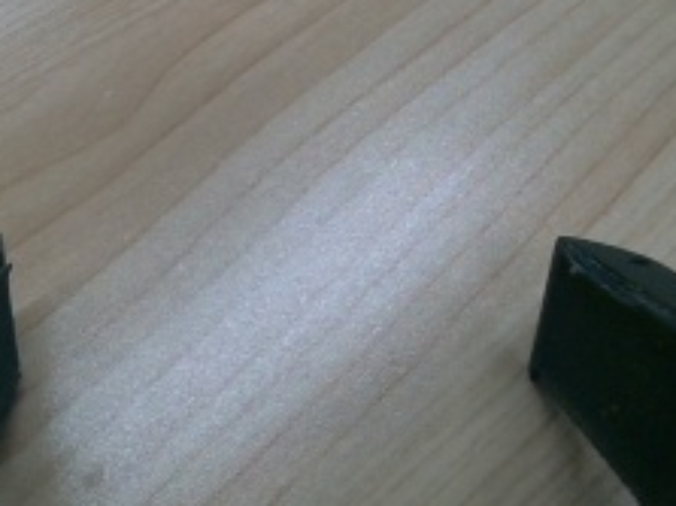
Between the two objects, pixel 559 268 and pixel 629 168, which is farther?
pixel 629 168

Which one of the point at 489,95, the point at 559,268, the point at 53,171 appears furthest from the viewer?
the point at 489,95

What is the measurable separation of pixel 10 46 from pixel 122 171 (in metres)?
0.038

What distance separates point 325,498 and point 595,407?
3.8 centimetres

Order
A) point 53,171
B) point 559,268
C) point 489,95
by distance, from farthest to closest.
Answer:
point 489,95
point 53,171
point 559,268

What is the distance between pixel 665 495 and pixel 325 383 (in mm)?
46

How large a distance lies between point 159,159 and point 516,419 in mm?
73

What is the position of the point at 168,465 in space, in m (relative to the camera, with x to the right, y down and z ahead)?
(-0.025, 0.031, 0.092)

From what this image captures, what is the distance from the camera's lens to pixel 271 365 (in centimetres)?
10.1

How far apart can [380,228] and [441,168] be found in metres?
0.018

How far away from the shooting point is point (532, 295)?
11.5 cm

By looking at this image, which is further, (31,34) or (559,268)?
(31,34)

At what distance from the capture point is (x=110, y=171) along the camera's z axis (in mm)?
113

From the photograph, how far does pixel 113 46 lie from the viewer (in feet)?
0.412

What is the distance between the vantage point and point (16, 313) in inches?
3.85

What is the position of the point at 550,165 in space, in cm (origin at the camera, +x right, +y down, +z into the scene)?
(3.8, -1.6, 12.8)

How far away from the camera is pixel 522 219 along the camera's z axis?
12.2cm

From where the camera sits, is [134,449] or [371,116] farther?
[371,116]

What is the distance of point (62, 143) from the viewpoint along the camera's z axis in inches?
4.47

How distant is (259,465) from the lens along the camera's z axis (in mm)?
94

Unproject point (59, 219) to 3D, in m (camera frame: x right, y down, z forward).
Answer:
(-0.048, -0.006, 0.107)

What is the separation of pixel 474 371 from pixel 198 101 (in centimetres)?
6.9

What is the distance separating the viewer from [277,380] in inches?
3.95
